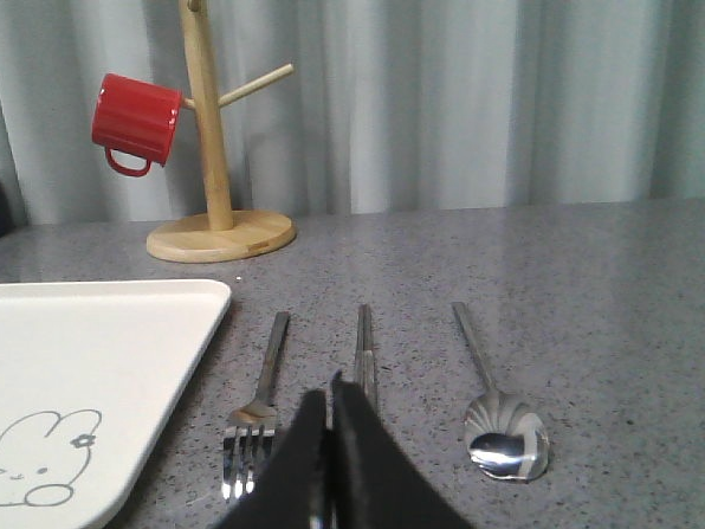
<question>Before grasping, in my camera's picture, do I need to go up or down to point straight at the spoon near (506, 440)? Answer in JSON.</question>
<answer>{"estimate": "down"}</answer>
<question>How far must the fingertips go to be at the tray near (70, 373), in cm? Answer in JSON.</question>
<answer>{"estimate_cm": 28.4}</answer>
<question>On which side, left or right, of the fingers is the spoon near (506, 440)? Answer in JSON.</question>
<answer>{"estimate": "right"}</answer>
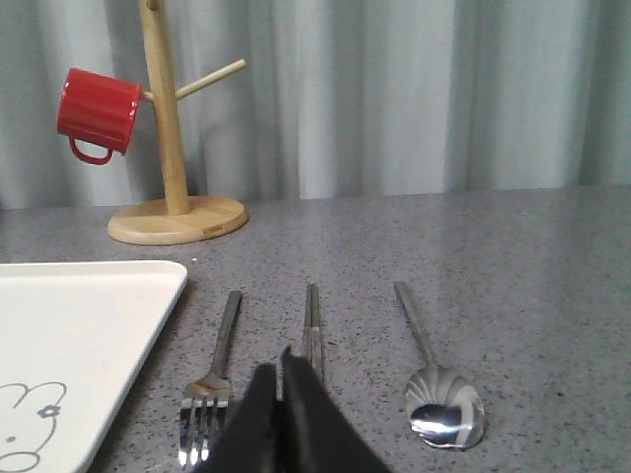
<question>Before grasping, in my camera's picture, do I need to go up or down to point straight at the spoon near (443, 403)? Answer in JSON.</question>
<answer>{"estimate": "down"}</answer>
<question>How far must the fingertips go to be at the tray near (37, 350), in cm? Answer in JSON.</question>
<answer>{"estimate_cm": 28.1}</answer>
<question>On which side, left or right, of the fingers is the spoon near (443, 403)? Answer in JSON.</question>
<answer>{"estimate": "right"}</answer>
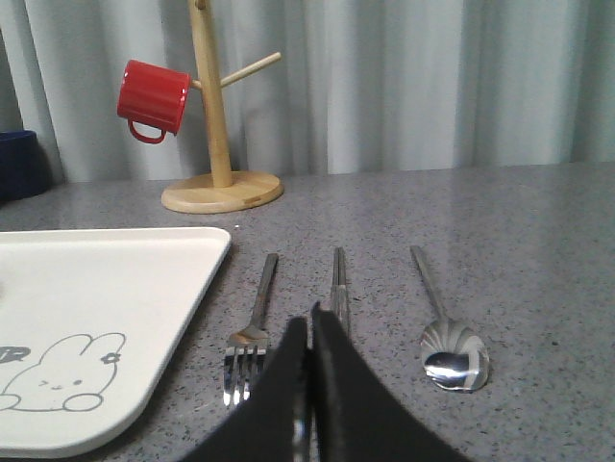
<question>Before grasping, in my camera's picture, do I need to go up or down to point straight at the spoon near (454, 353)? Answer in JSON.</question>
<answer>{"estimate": "down"}</answer>
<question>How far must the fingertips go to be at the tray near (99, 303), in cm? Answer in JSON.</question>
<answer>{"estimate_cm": 28.4}</answer>
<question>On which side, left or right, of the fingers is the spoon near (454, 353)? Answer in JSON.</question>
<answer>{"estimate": "right"}</answer>
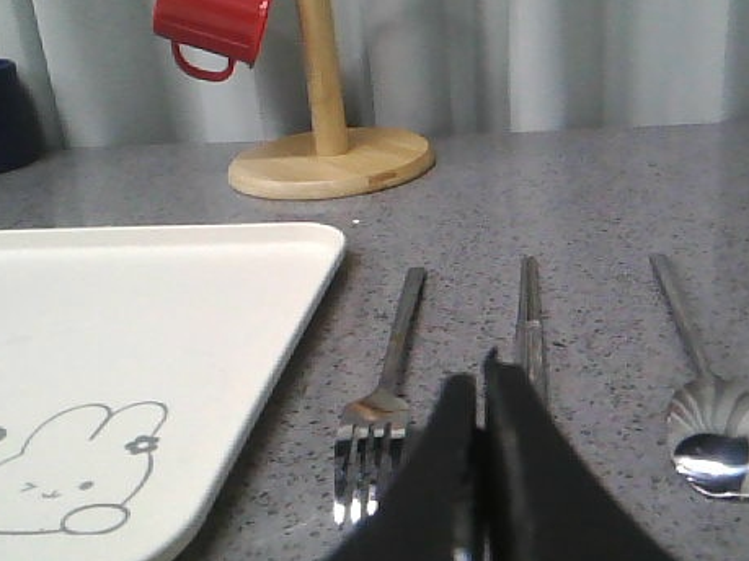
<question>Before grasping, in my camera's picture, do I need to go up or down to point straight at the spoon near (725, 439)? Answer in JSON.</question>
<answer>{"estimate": "down"}</answer>
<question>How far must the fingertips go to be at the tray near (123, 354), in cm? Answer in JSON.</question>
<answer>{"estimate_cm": 28.2}</answer>
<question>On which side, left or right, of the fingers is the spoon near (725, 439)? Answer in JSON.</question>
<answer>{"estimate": "right"}</answer>
